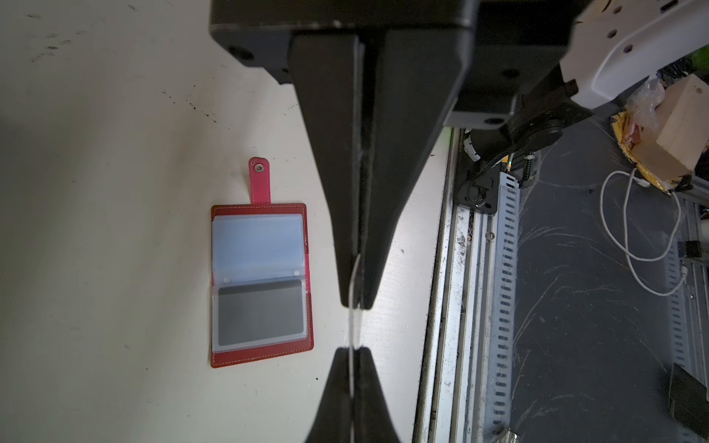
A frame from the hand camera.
Hey, which is nearer the camera, pixel column 72, row 228 or pixel column 133, row 48?
Pixel column 72, row 228 sits closer.
Tell me the distance between pixel column 538, row 267 and pixel column 479, row 312. Measure in centimeters.
My estimate is 12.8 cm.
What's the camera depth reading for pixel column 375, row 358? Measure in centimeters.
Somewhere near 29.6 cm.
Need to know if pixel column 350, row 409 is further from the camera than pixel column 479, row 312. True or false?
false
